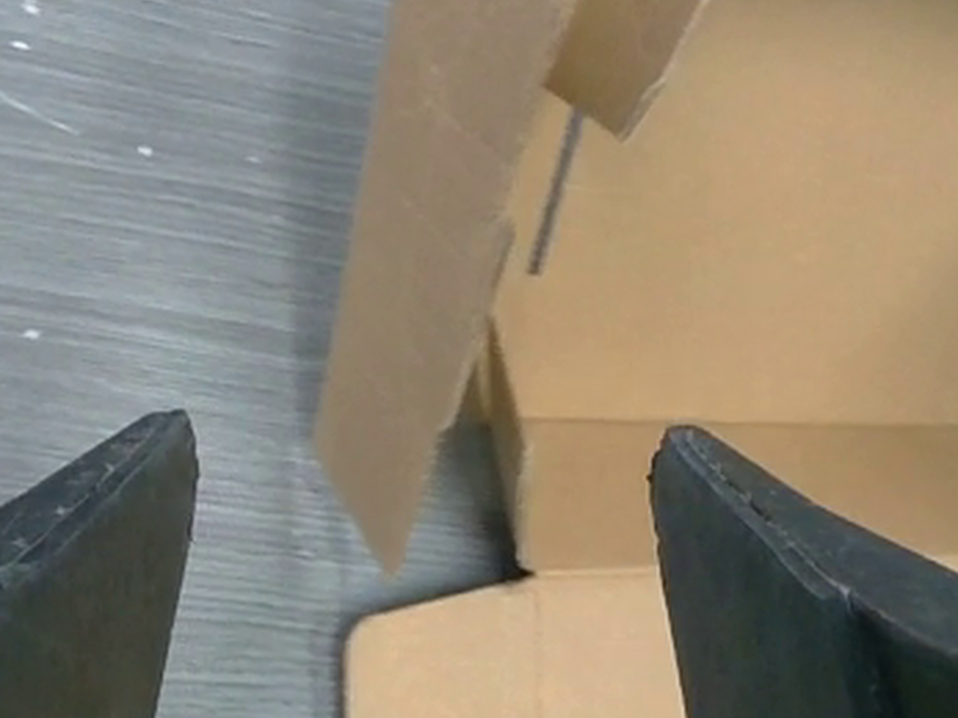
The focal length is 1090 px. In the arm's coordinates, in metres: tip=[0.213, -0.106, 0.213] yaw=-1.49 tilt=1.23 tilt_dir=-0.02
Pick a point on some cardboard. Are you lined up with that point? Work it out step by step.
Cardboard: at (909, 197)
Going straight down, the gripper lands at: (239, 570)
Gap right in the picture ≈ 0.199 m
Gap up in the picture ≈ 0.118 m
Picture right, in the arm's axes = (cos(yaw), sin(yaw)) = (cos(-1.49), sin(-1.49)) = (0.081, -0.997)
Picture up, in the arm's axes = (-sin(yaw), cos(yaw)) = (0.997, 0.081)
Move = gap right × picture right + gap up × picture up = 0.199 × (0.081, -0.997) + 0.118 × (0.997, 0.081) = (0.134, -0.189) m
New position = tip + move = (0.213, -0.106) + (0.134, -0.189) = (0.347, -0.295) m
Length of the move = √(0.134² + (-0.189)²) = 0.232 m
Lined up (within 0.02 m)? 0.232 ≥ 0.02, so no
